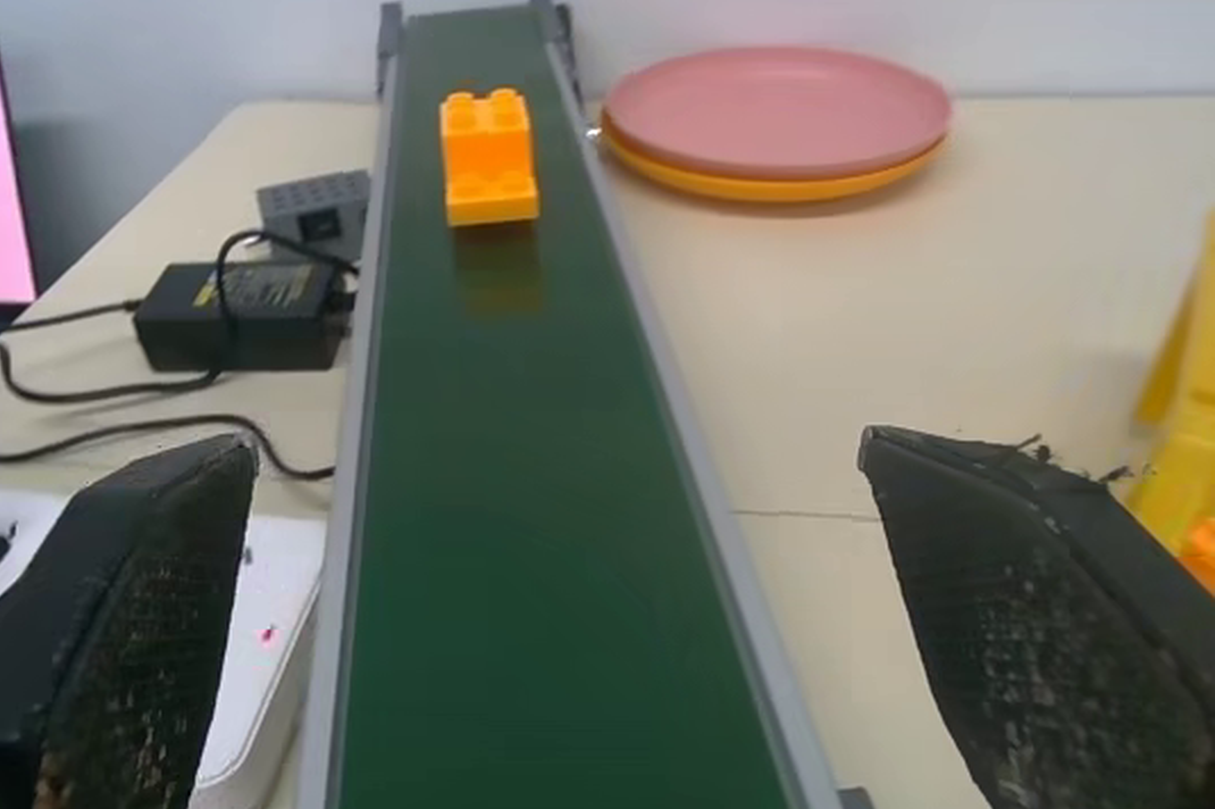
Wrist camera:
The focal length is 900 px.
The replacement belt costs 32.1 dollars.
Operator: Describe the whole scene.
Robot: A green conveyor belt with grey edges runs across a cream table, carrying an orange toy brick near its far end. A pink plate stacked on an orange one sits to the right, and a black power adapter with cables lies to the left. Two dark gripper fingers reach in from the sides.
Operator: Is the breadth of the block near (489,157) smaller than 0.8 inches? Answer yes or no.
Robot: no
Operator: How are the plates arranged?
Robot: Stacked, pink on top
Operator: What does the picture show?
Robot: An orange toy brick sits on a green conveyor belt, seen between two dark gripper fingers.
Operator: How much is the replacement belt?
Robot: 32.1 dollars
